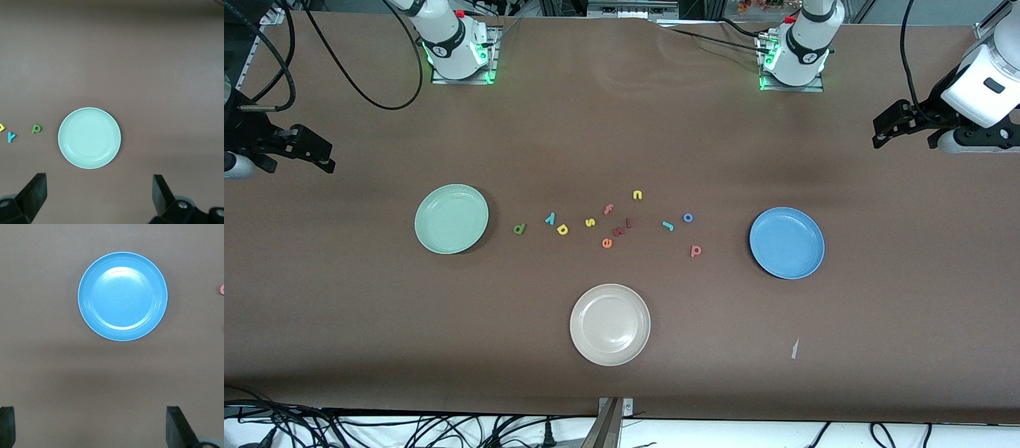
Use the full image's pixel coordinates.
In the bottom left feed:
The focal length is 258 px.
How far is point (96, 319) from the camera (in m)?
0.583
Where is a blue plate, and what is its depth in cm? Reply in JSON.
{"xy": [121, 296], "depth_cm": 58.3}
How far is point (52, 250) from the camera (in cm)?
57.8
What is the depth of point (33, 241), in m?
0.576
